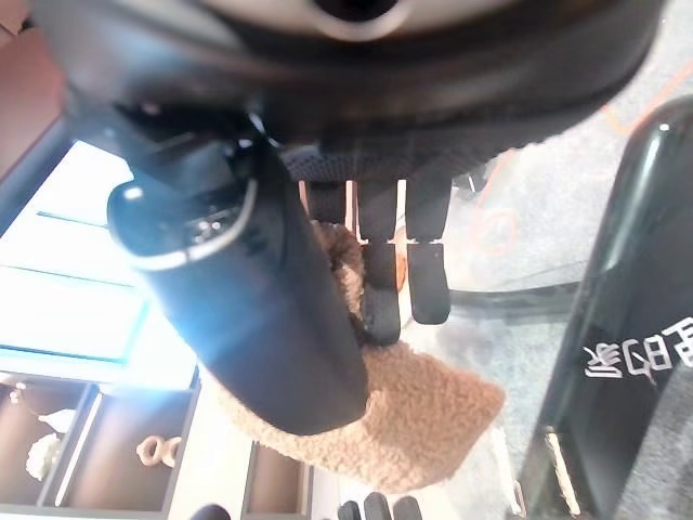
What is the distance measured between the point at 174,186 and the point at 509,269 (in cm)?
42.2

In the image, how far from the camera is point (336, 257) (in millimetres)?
108

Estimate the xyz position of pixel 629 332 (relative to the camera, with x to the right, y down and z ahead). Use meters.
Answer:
(0.198, 0.042, 0.224)

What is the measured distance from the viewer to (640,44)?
46mm

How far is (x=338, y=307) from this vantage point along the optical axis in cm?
7.3

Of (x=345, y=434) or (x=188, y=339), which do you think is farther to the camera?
(x=345, y=434)

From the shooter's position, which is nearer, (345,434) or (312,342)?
(312,342)

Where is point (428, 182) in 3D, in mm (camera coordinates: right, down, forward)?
(26, -28, 100)

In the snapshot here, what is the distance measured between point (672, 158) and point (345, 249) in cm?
25.7

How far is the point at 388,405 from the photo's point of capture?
4.59 inches

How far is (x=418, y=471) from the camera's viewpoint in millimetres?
123

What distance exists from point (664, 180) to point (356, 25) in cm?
28.4

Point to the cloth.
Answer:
[433,421]

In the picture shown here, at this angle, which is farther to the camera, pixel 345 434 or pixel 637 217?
pixel 637 217

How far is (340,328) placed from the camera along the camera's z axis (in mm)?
74

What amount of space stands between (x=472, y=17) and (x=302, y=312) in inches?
2.04

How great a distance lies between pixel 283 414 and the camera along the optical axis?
0.08 meters

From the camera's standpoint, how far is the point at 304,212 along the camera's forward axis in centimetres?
6.3
